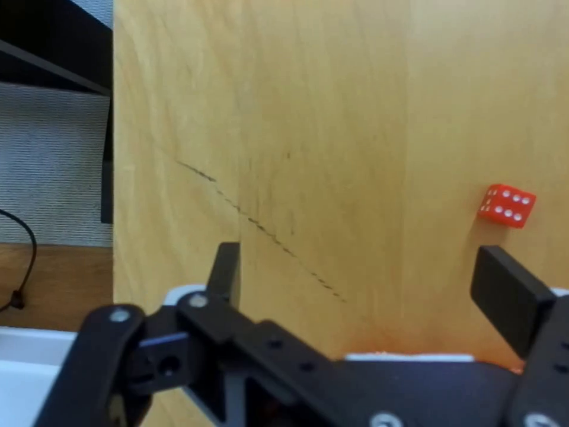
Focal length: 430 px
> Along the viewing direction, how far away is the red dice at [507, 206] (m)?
Estimated at 0.185m.
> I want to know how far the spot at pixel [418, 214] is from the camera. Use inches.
Looks like 7.9in.
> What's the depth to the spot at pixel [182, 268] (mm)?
Estimated at 218mm.
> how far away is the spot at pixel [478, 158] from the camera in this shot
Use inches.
About 7.8in.
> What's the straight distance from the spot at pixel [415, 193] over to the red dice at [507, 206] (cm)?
3.7cm or so.
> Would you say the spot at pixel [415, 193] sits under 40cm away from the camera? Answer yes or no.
Yes
